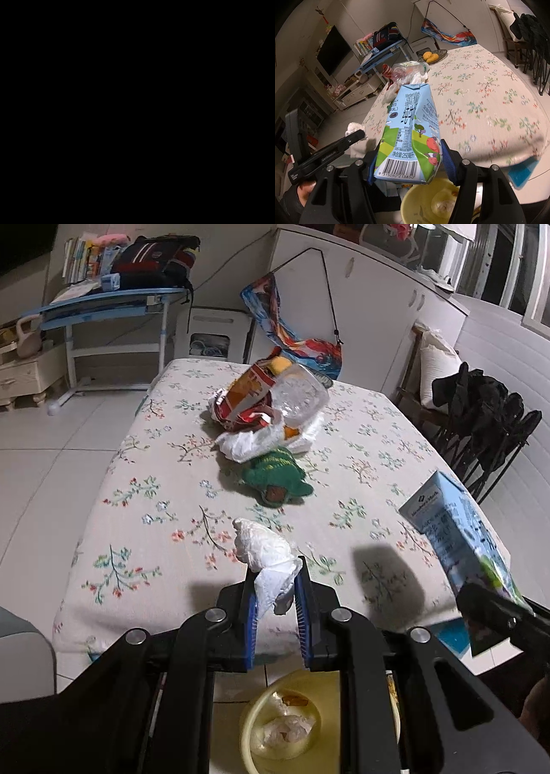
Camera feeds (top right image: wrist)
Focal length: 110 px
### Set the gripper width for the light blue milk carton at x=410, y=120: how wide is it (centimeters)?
about 5.9 cm

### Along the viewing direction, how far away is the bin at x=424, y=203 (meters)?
about 0.347 m

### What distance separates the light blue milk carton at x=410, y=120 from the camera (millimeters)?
about 105 mm

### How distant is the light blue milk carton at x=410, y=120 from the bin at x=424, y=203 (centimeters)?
about 45.6 cm

